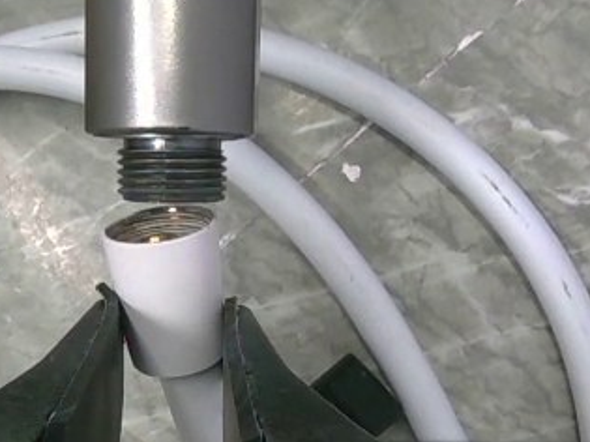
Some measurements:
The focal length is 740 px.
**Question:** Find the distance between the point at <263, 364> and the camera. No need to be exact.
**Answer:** about 0.11 meters

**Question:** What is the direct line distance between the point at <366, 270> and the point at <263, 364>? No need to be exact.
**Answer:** about 0.13 meters

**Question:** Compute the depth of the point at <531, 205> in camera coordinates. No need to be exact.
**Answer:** about 0.24 meters

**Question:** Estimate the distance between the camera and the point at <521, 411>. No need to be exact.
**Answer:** about 0.25 meters

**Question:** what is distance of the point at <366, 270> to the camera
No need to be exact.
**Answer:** about 0.24 meters

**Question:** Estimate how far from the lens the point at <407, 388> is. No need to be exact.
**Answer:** about 0.24 meters

